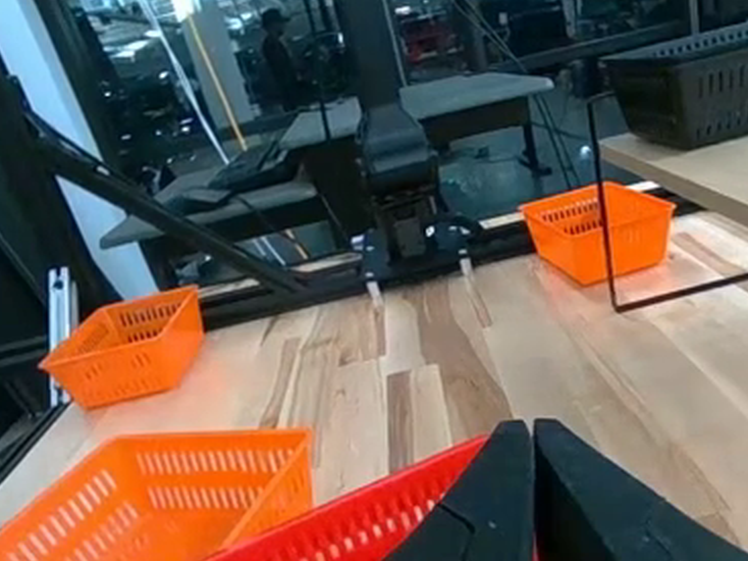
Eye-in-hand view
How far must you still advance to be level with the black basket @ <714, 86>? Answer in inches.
Approx. 13.9in

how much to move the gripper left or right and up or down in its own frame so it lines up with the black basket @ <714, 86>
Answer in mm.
Right: 145mm, up: 57mm

